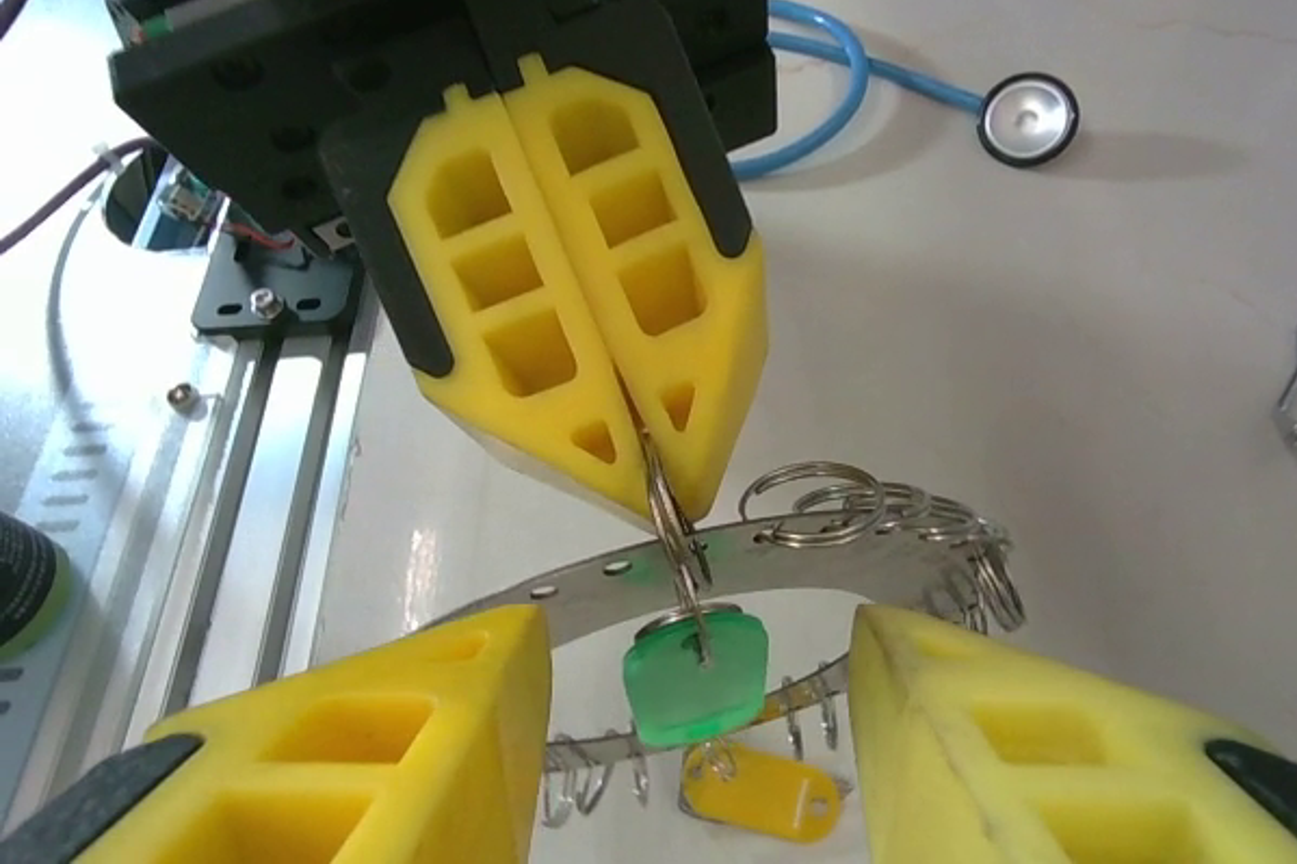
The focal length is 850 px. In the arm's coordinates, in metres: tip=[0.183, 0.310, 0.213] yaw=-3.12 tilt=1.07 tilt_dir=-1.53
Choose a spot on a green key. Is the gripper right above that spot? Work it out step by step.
Green key: pixel (685, 702)
Going straight down, the gripper lands at: (703, 695)
Offset right in the picture ≈ -0.003 m
Offset up in the picture ≈ 0.000 m
Picture right, in the arm's axes = (cos(yaw), sin(yaw)) = (cos(-3.12), sin(-3.12)) = (-1.000, -0.022)
Picture up, in the arm's axes = (-sin(yaw), cos(yaw)) = (0.022, -1.000)
Move = offset right × picture right + offset up × picture up = -0.003 × (-1.000, -0.022) + 0.000 × (0.022, -1.000) = (0.003, 0.000) m
Target = tip + move = (0.183, 0.310) + (0.003, 0.000) = (0.186, 0.310) m
Distance to move = √(0.003² + 0.000²) = 0.003 m
Lined up (within 0.02 m)? 0.003 < 0.02, so yes
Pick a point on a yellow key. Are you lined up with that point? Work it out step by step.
Yellow key: pixel (739, 787)
Going straight down, the gripper lands at: (703, 695)
Offset right in the picture ≈ 0.009 m
Offset up in the picture ≈ 0.011 m, ignoring height (the point only appears below the landing spot because of the viewpoint)
Picture right, in the arm's axes = (cos(yaw), sin(yaw)) = (cos(-3.12), sin(-3.12)) = (-1.000, -0.022)
Picture up, in the arm's axes = (-sin(yaw), cos(yaw)) = (0.022, -1.000)
Move = offset right × picture right + offset up × picture up = 0.009 × (-1.000, -0.022) + 0.011 × (0.022, -1.000) = (-0.009, -0.011) m
Target = tip + move = (0.183, 0.310) + (-0.009, -0.011) = (0.174, 0.299) m
Distance to move = √((-0.009)² + (-0.011)²) = 0.014 m
Lined up (within 0.02 m)? 0.014 < 0.02, so yes
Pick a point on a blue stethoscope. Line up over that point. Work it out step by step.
Blue stethoscope: pixel (1027, 115)
Going straight down, the gripper lands at: (703, 695)
Offset right in the picture ≈ 0.151 m
Offset up in the picture ≈ 0.296 m
Picture right, in the arm's axes = (cos(yaw), sin(yaw)) = (cos(-3.12), sin(-3.12)) = (-1.000, -0.022)
Picture up, in the arm's axes = (-sin(yaw), cos(yaw)) = (0.022, -1.000)
Move = offset right × picture right + offset up × picture up = 0.151 × (-1.000, -0.022) + 0.296 × (0.022, -1.000) = (-0.144, -0.299) m
Target = tip + move = (0.183, 0.310) + (-0.144, -0.299) = (0.039, 0.011) m
Distance to move = √((-0.144)² + (-0.299)²) = 0.332 m
Lined up before moving (within 0.02 m)? 0.332 ≥ 0.02, so no
